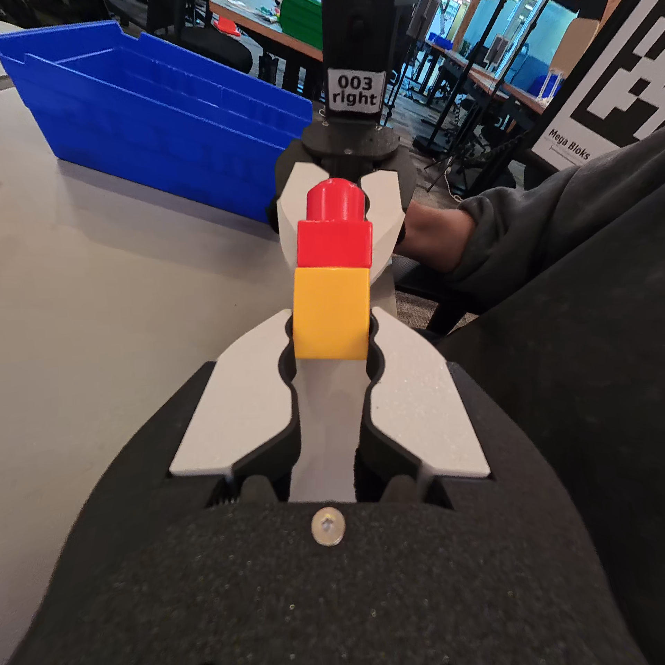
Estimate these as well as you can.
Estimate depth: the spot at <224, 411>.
about 7.5 cm
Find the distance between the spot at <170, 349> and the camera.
about 23.7 cm
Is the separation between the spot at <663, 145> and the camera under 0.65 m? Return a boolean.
true
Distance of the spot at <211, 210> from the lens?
about 36.5 cm
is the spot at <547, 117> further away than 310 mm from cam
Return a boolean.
true
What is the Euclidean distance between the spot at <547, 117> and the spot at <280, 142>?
about 52.5 cm
